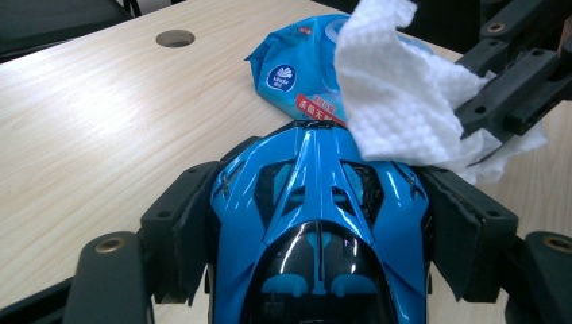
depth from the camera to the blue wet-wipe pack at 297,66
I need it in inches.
11.0 inches
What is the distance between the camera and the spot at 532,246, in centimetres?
6.0 centimetres
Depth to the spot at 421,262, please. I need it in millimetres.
75 millimetres
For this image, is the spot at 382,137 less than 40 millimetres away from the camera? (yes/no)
No
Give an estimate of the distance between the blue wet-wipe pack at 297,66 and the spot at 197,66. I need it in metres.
0.135 metres
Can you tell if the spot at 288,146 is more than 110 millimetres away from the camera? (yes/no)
No
